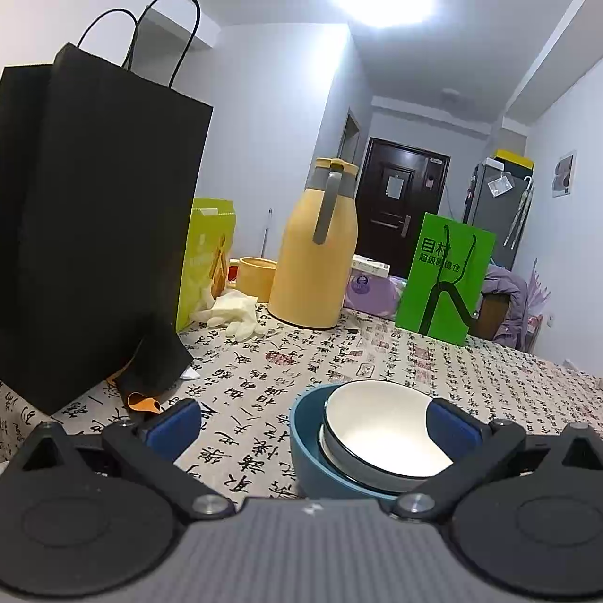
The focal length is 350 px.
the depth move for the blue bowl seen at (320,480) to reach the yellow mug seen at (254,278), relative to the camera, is farther
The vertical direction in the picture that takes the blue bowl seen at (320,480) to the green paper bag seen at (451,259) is up.
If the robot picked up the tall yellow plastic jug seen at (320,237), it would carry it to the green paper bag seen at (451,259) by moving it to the right in the frame.
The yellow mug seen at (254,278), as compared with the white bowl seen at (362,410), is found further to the left in the image.
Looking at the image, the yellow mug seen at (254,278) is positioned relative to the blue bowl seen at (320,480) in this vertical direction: up.
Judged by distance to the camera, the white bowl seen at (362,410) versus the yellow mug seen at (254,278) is closer.
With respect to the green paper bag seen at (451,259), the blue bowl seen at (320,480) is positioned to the left in the frame.
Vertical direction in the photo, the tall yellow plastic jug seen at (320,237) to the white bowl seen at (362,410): down.
